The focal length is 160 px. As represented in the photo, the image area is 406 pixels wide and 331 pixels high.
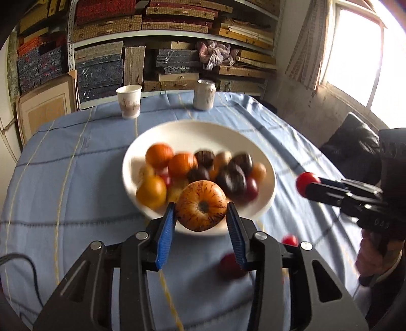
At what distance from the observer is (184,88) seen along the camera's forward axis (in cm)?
121.9

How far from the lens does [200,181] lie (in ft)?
0.395

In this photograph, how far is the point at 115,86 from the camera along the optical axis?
0.980 meters

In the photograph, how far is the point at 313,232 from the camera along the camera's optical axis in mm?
209

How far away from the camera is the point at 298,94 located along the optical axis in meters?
1.215

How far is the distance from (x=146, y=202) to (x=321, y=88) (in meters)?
1.618

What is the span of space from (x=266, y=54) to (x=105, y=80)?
1551 millimetres

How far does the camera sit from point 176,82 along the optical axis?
3.762ft

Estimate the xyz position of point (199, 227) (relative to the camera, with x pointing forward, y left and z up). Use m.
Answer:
(0.107, 0.001, -0.043)

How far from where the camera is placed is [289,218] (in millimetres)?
226

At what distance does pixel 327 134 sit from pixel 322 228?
4.361 feet

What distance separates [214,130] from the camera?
33.8 cm

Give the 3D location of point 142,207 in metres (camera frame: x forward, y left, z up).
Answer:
(0.172, 0.069, -0.046)

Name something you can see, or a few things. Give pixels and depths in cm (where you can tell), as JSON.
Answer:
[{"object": "bowl", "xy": [266, 163]}, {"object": "tablecloth", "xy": [76, 178], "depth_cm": 22.1}, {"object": "striped orange fruit", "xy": [202, 205], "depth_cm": 10.9}]

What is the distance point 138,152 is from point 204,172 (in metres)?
0.133

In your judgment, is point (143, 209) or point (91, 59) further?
point (91, 59)

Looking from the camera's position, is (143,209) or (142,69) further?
(142,69)

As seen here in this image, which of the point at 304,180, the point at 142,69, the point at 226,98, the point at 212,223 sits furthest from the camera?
the point at 142,69
